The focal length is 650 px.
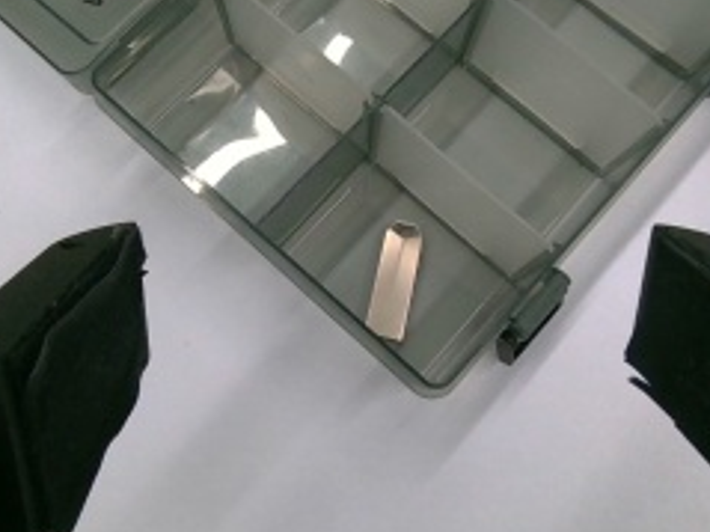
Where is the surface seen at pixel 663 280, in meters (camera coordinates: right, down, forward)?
(0.045, 0.002, 0.093)

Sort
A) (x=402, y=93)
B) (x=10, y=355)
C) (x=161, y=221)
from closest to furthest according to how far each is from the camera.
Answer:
(x=10, y=355), (x=402, y=93), (x=161, y=221)

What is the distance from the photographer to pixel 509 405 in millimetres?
202

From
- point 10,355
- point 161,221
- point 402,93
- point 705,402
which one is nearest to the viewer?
point 10,355

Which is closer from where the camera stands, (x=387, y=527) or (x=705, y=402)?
(x=705, y=402)

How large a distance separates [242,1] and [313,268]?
0.08m

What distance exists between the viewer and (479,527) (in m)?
0.19

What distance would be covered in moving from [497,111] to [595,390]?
98mm

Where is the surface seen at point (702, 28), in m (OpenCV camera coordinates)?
(0.110, -0.076, 0.204)

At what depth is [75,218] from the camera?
0.21m

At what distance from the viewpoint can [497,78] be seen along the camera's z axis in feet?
0.72

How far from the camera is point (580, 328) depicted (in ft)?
0.68

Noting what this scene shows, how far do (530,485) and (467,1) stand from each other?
15.0 cm

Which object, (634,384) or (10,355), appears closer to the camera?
(10,355)

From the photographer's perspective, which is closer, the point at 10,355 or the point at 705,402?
the point at 10,355

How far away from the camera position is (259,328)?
0.672 ft

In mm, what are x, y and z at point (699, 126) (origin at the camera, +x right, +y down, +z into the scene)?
(119, -48, 223)

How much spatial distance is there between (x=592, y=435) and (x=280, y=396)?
98 millimetres

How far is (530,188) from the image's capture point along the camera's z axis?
8.52 inches

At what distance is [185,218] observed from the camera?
21.2cm

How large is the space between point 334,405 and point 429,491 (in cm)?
3.9

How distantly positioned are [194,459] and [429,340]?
81mm

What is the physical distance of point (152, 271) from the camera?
20.8 centimetres
